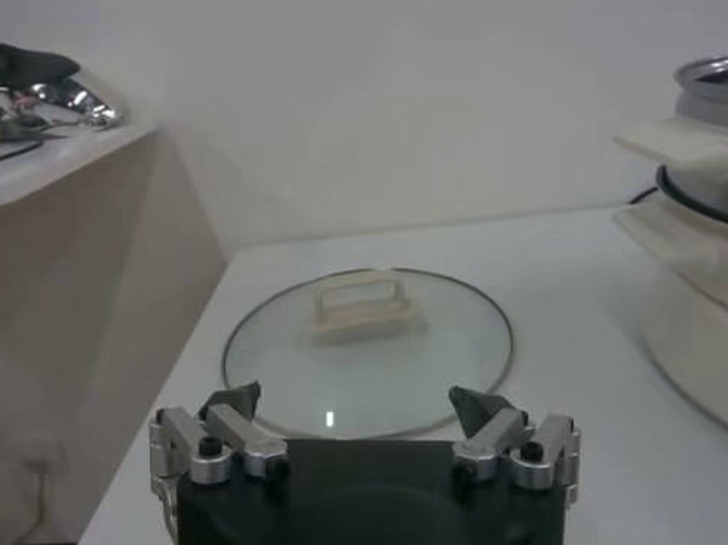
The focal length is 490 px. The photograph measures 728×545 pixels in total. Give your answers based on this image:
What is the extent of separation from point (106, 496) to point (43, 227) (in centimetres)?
53.7

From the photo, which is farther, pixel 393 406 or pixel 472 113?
pixel 472 113

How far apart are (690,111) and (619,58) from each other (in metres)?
0.373

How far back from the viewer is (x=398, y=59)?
24.69 inches

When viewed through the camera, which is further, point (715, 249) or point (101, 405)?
point (101, 405)

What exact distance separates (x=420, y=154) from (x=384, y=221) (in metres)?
0.108

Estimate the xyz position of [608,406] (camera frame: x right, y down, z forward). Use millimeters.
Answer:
(186, 102, 380)

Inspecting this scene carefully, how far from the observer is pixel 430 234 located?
69.2 centimetres

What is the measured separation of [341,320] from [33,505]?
973 millimetres

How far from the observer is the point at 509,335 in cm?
46.8

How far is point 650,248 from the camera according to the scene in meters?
0.318

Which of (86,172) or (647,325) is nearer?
(647,325)

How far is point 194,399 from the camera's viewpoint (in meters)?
0.430

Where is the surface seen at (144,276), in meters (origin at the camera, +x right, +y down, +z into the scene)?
(-0.352, 0.006, 0.761)

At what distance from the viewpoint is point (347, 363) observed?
0.454 metres

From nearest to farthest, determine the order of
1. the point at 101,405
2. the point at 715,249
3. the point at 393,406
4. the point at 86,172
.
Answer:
the point at 715,249
the point at 393,406
the point at 86,172
the point at 101,405

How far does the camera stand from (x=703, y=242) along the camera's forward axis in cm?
30.4

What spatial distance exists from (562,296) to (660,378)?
0.137 m

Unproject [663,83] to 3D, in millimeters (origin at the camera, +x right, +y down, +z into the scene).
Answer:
(382, -242, 641)

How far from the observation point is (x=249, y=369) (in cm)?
45.6

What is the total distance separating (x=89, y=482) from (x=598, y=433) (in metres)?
0.995

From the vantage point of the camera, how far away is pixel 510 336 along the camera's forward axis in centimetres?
46.8

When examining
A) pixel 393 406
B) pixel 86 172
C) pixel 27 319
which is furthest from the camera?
pixel 27 319
